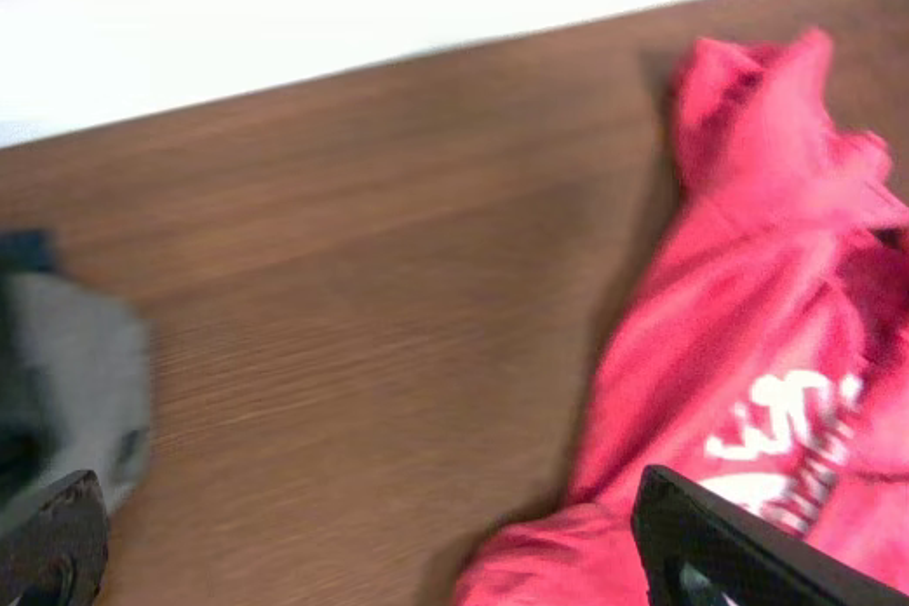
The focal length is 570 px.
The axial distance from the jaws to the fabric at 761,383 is 0.249 meters.
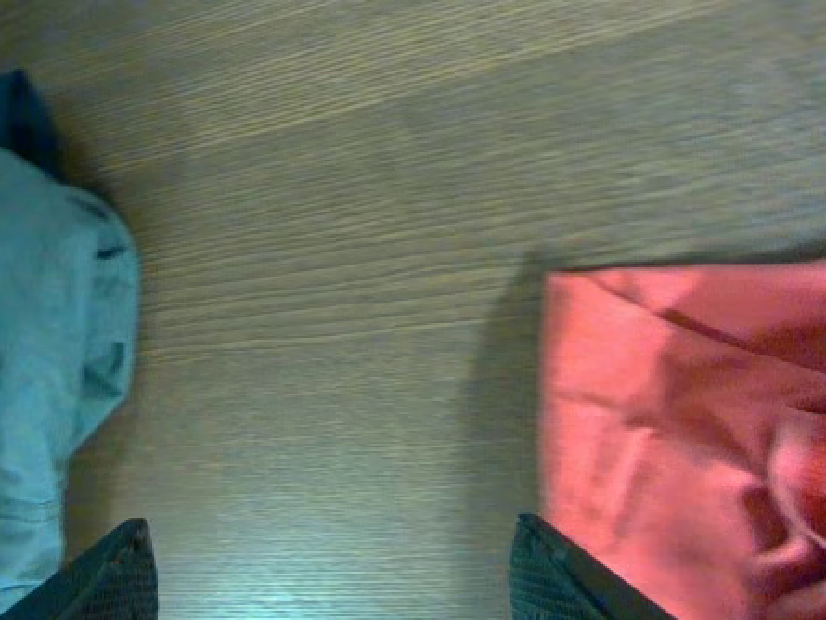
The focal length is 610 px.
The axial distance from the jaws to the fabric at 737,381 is 0.128 meters.
